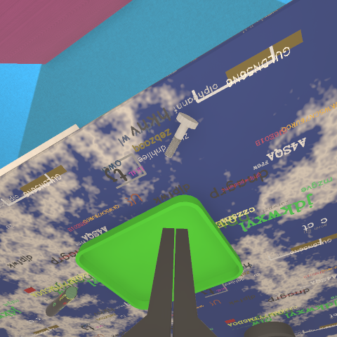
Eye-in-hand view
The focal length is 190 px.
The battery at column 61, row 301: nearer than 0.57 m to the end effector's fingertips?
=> Yes
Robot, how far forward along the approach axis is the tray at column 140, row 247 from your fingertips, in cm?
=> 10.3 cm
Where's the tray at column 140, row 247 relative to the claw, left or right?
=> Left
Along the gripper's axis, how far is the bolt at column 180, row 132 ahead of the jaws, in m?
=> 0.097 m
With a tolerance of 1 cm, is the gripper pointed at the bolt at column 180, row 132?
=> No
